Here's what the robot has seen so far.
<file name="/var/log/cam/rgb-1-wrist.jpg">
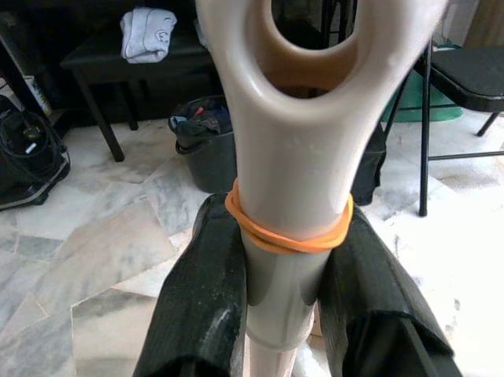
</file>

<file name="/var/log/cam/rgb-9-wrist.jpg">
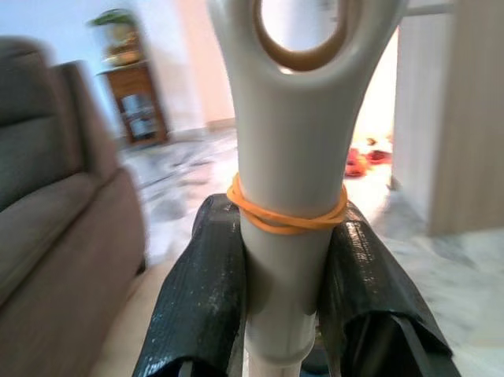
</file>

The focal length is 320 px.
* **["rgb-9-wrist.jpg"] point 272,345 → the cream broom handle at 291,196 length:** 51mm.
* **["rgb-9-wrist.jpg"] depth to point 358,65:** 65mm.
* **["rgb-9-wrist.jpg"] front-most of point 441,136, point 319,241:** Point 319,241.
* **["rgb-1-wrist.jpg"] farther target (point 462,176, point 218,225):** Point 462,176.
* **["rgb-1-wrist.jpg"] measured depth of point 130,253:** 1000mm.
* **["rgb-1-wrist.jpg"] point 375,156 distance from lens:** 912mm.
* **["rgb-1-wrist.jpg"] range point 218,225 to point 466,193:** 1241mm.
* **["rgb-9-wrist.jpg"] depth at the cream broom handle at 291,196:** 59mm.
